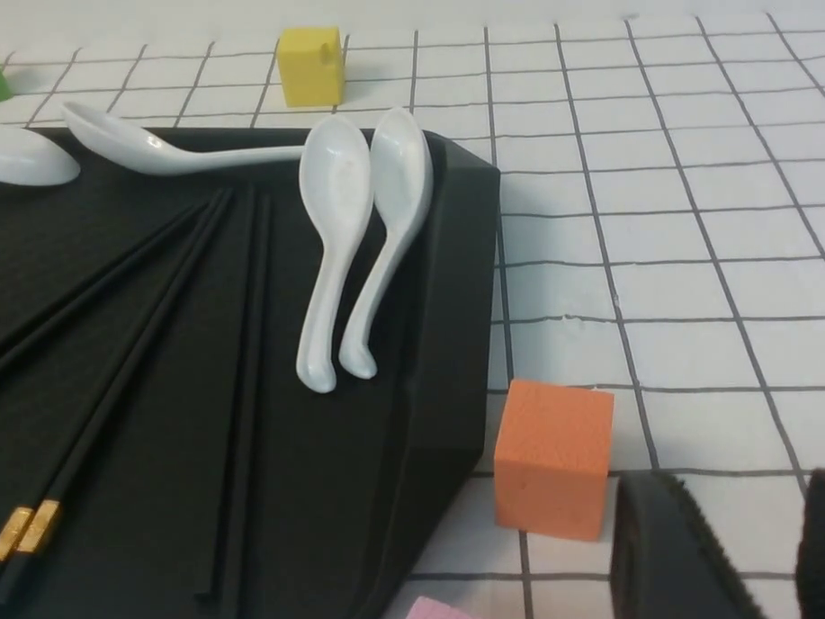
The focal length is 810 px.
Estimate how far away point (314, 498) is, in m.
0.314
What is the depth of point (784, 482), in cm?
31.1
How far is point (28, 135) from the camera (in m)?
0.492
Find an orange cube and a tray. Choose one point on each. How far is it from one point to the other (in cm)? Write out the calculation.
Orange cube: at (551, 458), depth ≈ 27.1 cm
Tray: at (439, 297), depth ≈ 35.5 cm
Gap in the image plane ≈ 6.7 cm
Depth gap = 35.5 - 27.1 = 8.4 cm
Total distance = √(gap in the image plane² + depth gap²) = √(6.7² + 8.4²) = 10.7 cm
